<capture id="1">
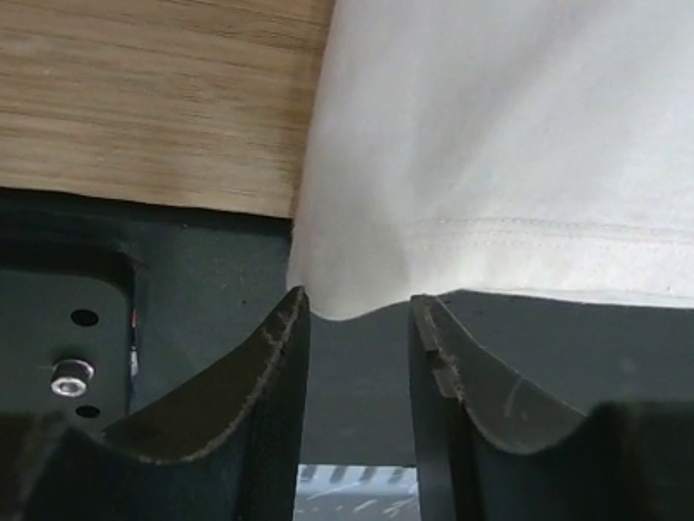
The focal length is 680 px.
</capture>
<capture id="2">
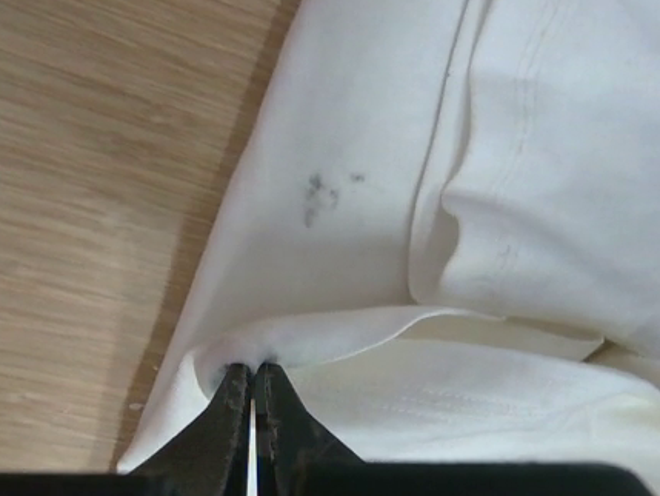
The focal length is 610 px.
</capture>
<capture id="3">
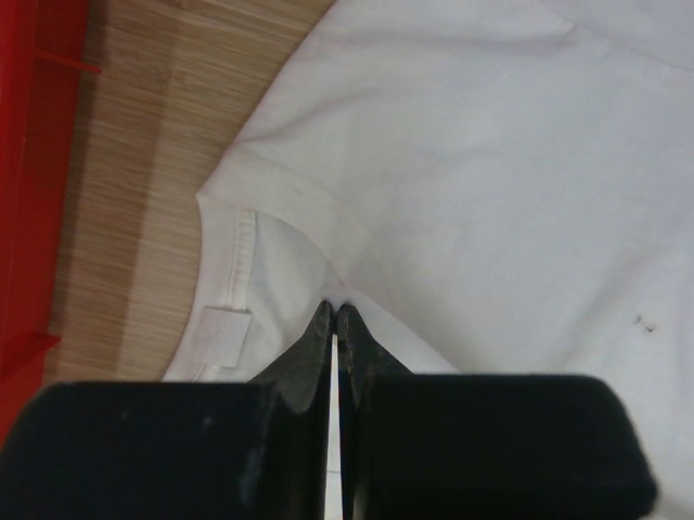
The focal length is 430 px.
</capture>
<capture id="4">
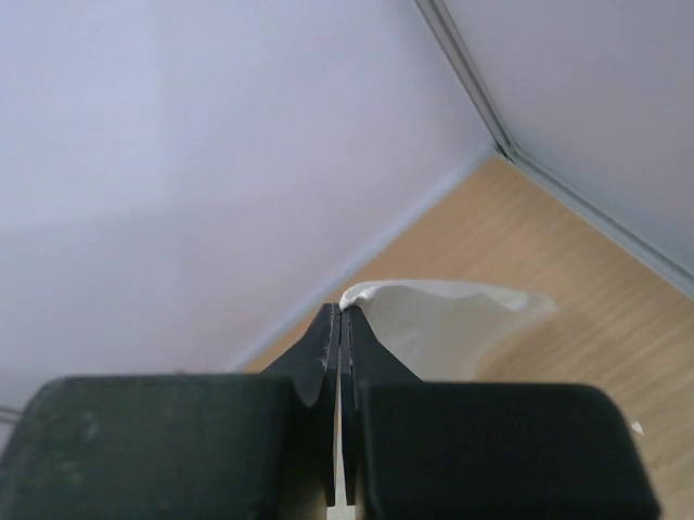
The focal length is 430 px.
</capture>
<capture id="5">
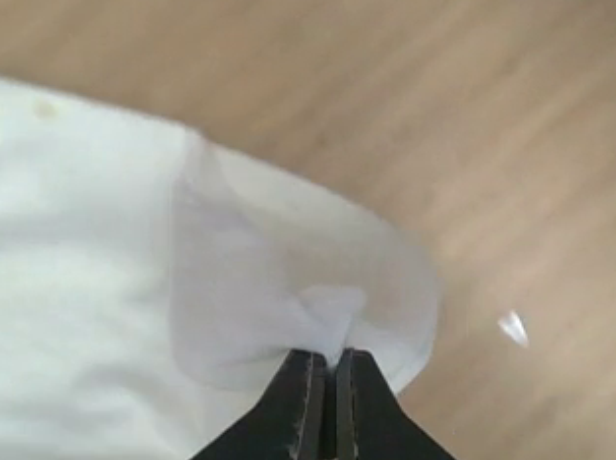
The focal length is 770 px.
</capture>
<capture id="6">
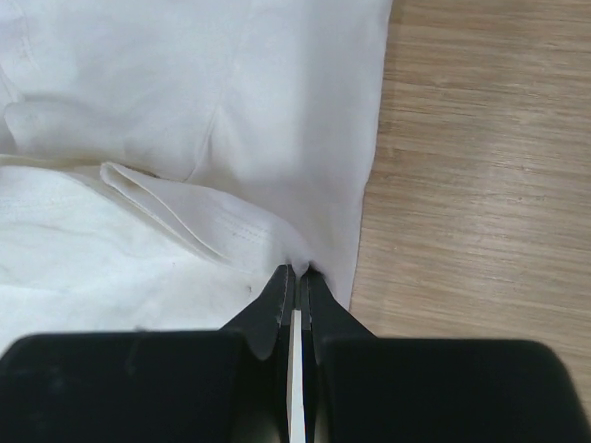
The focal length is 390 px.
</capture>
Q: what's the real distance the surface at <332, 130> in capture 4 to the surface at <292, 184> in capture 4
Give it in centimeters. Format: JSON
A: {"estimate_cm": 12.9}
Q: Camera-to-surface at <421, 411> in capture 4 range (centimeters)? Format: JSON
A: {"estimate_cm": 3.3}
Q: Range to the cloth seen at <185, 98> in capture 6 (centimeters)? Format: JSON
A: {"estimate_cm": 17.6}
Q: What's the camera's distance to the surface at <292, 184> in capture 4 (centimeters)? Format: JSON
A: {"estimate_cm": 82.7}
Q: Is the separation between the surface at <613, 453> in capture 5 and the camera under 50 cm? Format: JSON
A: {"estimate": true}
